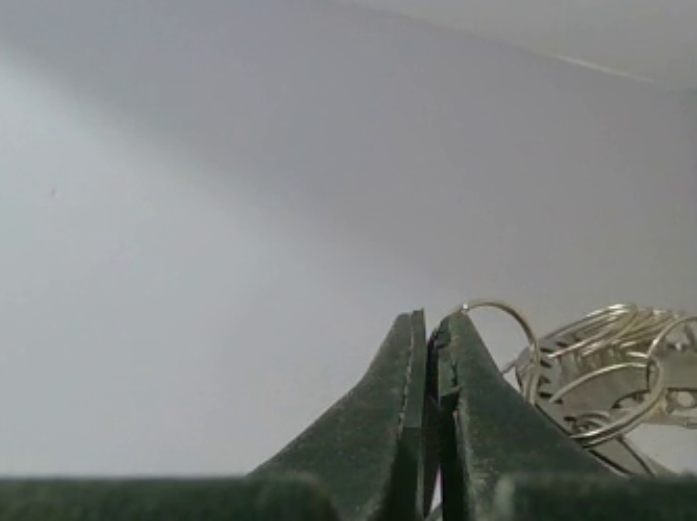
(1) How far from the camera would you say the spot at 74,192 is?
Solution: 0.814 meters
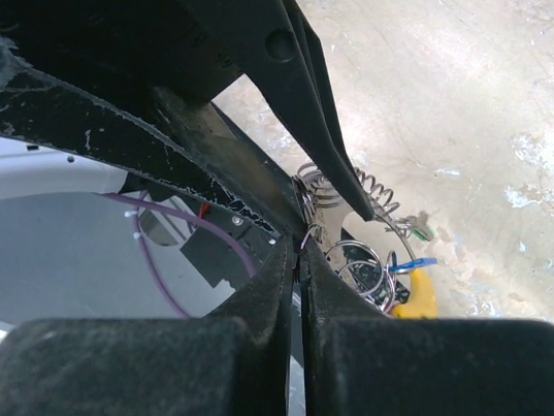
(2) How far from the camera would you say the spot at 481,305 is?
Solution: 0.387 meters
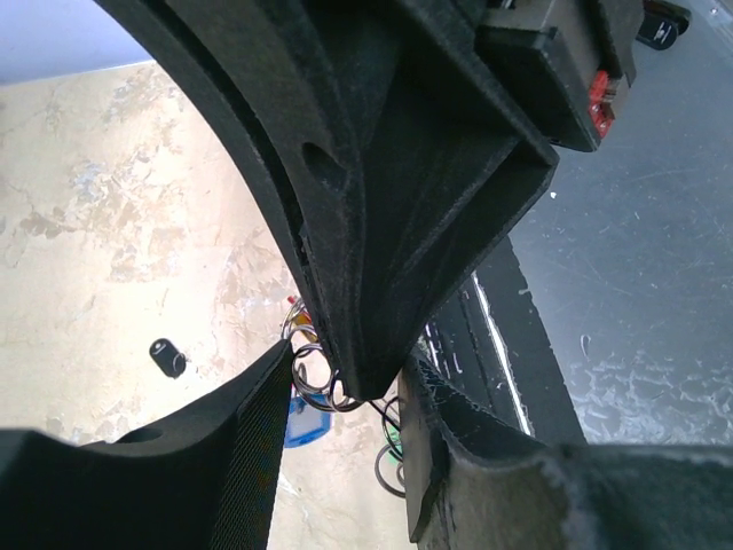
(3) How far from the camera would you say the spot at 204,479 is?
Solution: 0.061 meters
